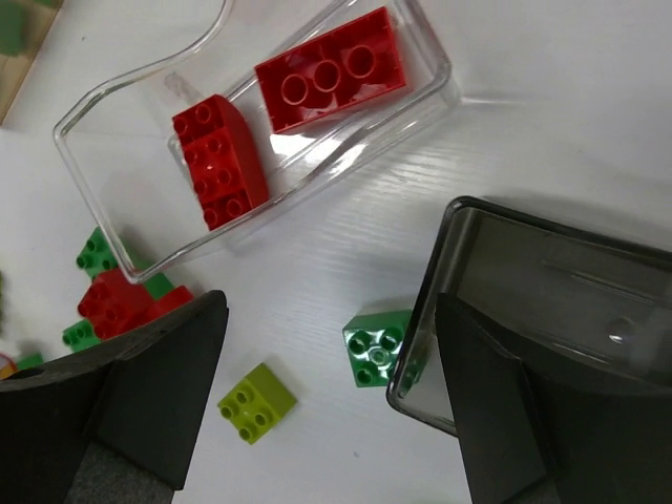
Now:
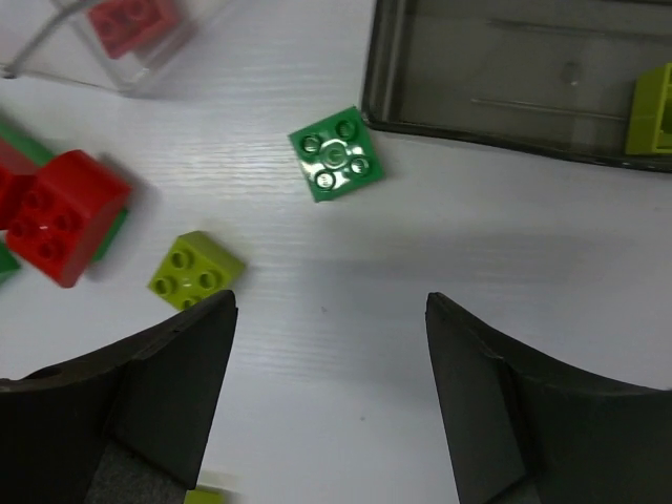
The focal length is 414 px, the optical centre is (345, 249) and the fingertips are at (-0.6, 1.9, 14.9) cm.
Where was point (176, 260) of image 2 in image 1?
[240, 397]
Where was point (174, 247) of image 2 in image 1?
[240, 385]
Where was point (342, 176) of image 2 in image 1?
[382, 373]
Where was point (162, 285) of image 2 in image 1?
[228, 411]
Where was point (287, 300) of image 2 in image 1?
[325, 438]
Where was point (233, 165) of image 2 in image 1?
[298, 322]
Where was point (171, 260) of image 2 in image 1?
[236, 396]
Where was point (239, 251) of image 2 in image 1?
[292, 389]
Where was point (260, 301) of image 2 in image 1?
[303, 432]
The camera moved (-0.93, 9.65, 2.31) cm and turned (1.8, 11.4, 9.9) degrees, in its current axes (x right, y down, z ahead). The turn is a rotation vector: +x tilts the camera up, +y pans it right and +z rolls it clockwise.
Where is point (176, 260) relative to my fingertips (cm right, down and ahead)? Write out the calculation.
Match in image 1: (240, 397)
Lens distortion: small
With the camera's turn undone = (240, 397) rotated by (-1.8, -11.4, -9.9) degrees = (176, 447)
Parallax in y = 447 - 260 = 187 px
Pixels from centre = 447 - 249 = 198 px
Depth = (focal length * move down - pixels from centre * move ahead) / parallax = (414 * 9.65 - 198 * 2.31) / 187 = (3995.1 - 457.38) / 187 = 3537.72 / 187 = 18.9 cm
Right of the camera = (x - centre x) * depth / focal length = (176 - 345) * 18.9 / 414 = -7.7 cm
Down from the camera = (y - centre y) * depth / focal length = (260 - 249) * 18.9 / 414 = 0.5 cm
From the fingertips = (right, down, depth) - fingertips = (-7.7, 0.5, 18.9) - (-0.6, 1.9, 14.9) = (-7.1, -1.4, 4.0) cm
Would closing now pinch that exact spot? no
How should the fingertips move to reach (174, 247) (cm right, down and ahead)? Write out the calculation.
Match in image 1: (240, 385)
Lens distortion: small
With the camera's turn undone = (240, 385) rotated by (-1.8, -11.4, -9.9) degrees = (174, 434)
Parallax in y = 434 - 247 = 187 px
Pixels from centre = 434 - 249 = 185 px
Depth = (focal length * move down - pixels from centre * move ahead) / parallax = (414 * 9.65 - 185 * 2.31) / 187 = (3995.1 - 427.35) / 187 = 3567.75 / 187 = 19.1 cm
Right of the camera = (x - centre x) * depth / focal length = (174 - 345) * 19.1 / 414 = -7.9 cm
Down from the camera = (y - centre y) * depth / focal length = (247 - 249) * 19.1 / 414 = -0.1 cm
From the fingertips = (right, down, depth) - fingertips = (-7.9, -0.1, 19.1) - (-0.6, 1.9, 14.9) = (-7.3, -2.0, 4.2) cm
Would closing now pinch that exact spot? no
